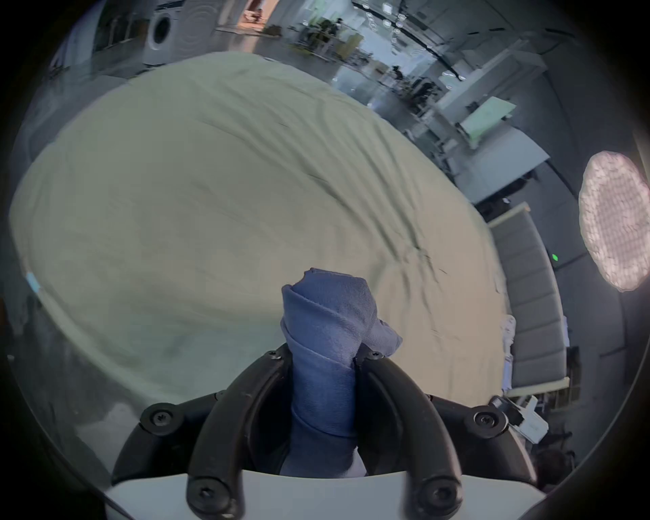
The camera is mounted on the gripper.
<question>How far is the surface at (313, 387) from me, looking through this camera? (Unit: inches) Number only.</question>
<answer>3.0</answer>
<question>How far is the surface at (383, 170) from me, looking through this camera? (Unit: inches) Number only.</question>
<answer>18.4</answer>
<question>How far is the surface at (259, 185) from me, looking through this camera? (Unit: inches) Number only.</question>
<answer>10.4</answer>
<question>How far is the surface at (426, 379) from me, looking through this camera? (Unit: inches) Number only.</question>
<answer>11.1</answer>
<question>How far is the surface at (327, 153) from me, looking through this camera? (Unit: inches) Number only.</question>
<answer>14.7</answer>
